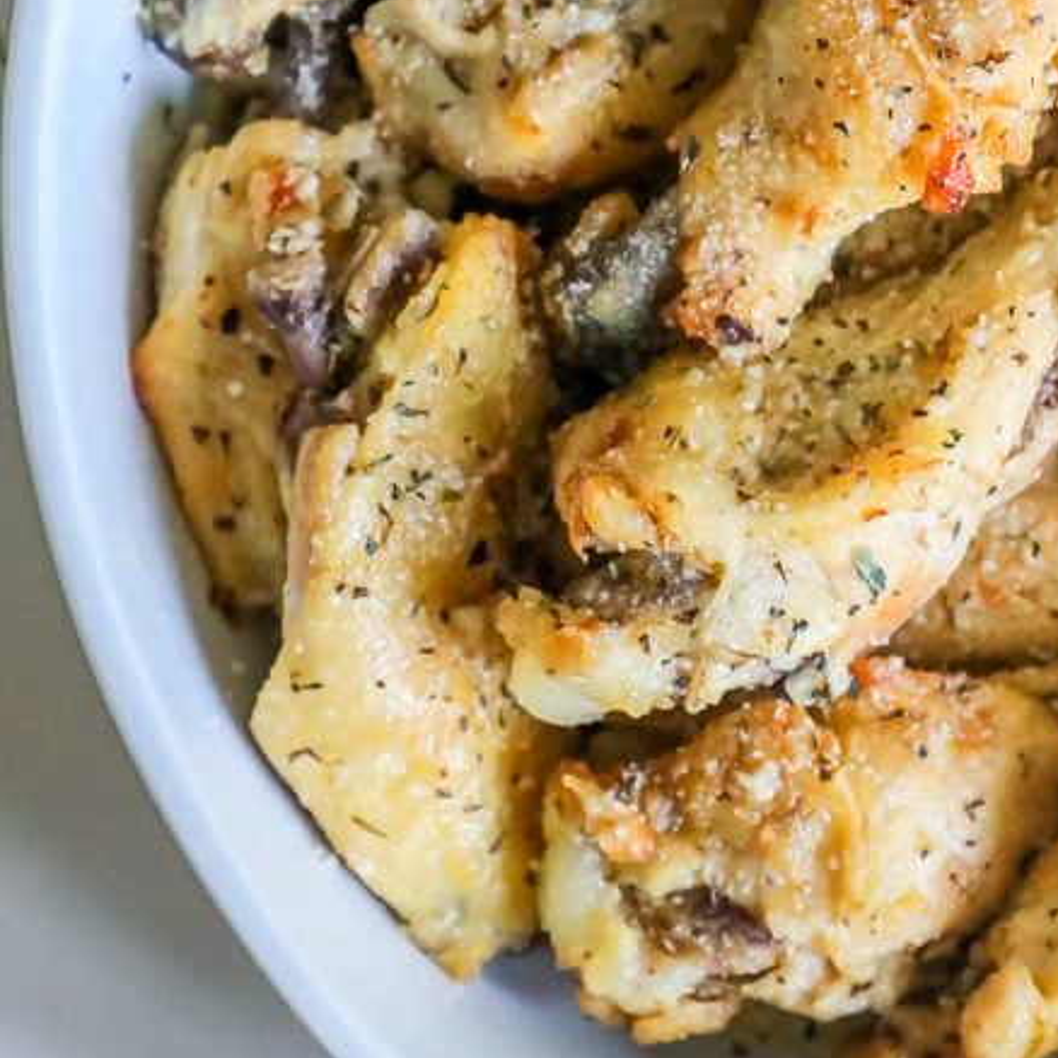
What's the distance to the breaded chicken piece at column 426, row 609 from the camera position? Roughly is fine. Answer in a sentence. The camera is separated from the breaded chicken piece at column 426, row 609 by 0.40 m.
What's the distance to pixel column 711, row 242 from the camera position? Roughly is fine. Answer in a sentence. The camera is separated from pixel column 711, row 242 by 0.39 m.
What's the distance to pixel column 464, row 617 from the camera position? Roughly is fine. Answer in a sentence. The camera is separated from pixel column 464, row 617 by 0.40 m.
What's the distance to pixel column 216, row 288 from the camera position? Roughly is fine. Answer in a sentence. The camera is separated from pixel column 216, row 288 by 0.40 m.
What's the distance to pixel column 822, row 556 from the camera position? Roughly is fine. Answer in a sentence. The camera is separated from pixel column 822, row 556 by 0.39 m.
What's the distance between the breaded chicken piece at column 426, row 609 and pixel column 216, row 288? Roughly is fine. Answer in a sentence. Pixel column 216, row 288 lies at a distance from the breaded chicken piece at column 426, row 609 of about 0.05 m.
